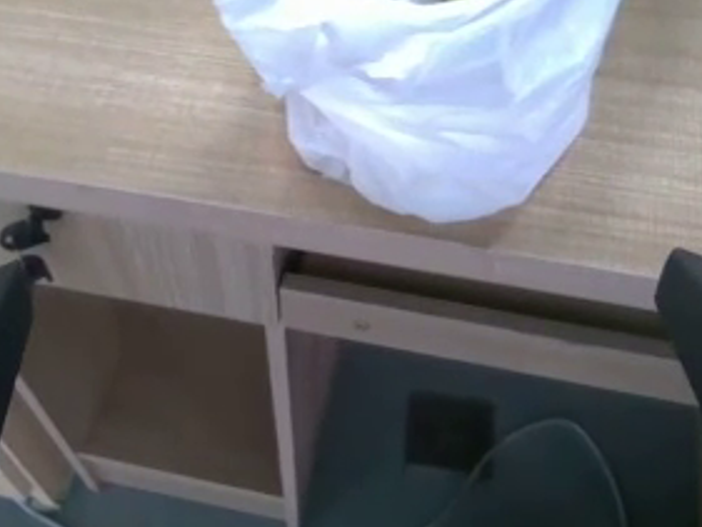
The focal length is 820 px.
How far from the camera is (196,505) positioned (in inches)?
40.12

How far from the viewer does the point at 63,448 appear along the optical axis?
893 mm

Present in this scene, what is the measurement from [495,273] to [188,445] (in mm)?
611

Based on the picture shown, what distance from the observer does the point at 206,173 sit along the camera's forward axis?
438 mm

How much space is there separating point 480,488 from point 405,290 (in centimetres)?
60.5

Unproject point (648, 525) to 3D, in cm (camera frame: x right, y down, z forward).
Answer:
(36.0, 32.4, 103.3)

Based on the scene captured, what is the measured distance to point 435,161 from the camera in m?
0.383

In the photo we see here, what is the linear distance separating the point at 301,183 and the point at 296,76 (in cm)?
9.0

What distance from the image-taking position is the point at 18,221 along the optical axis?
1.609 ft

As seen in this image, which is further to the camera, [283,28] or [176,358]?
[176,358]

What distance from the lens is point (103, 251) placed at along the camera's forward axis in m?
0.501

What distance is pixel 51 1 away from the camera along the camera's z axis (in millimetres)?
514

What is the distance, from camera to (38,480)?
0.924 metres

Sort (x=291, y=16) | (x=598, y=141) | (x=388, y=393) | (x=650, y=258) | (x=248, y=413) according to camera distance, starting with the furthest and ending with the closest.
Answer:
(x=388, y=393), (x=248, y=413), (x=598, y=141), (x=650, y=258), (x=291, y=16)

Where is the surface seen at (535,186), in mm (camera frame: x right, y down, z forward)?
(94, -39, 447)

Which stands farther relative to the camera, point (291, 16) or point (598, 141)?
point (598, 141)

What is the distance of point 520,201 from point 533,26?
0.088m

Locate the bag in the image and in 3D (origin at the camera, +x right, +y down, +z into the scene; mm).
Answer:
(440, 81), at (35, -73, 346)
